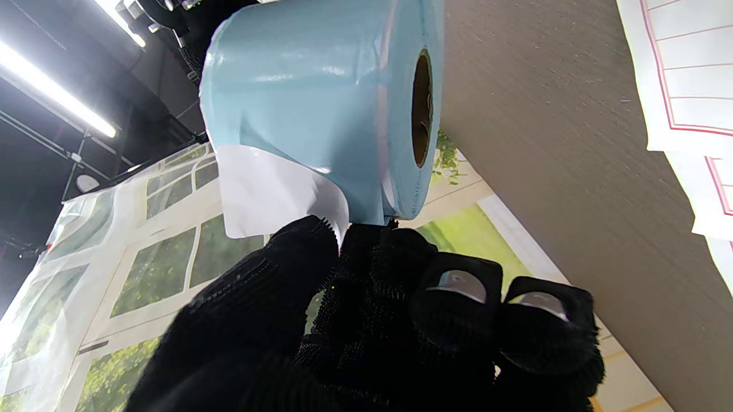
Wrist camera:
more distant: the surface at (509,65) or the surface at (192,166) = the surface at (192,166)
depth to the surface at (711,84) = 14.4 centimeters
the surface at (582,268) observed depth = 35.9 centimeters
estimated depth of the surface at (38,229) = 181.4 centimeters
the surface at (286,269) camera range = 7.7 centimeters
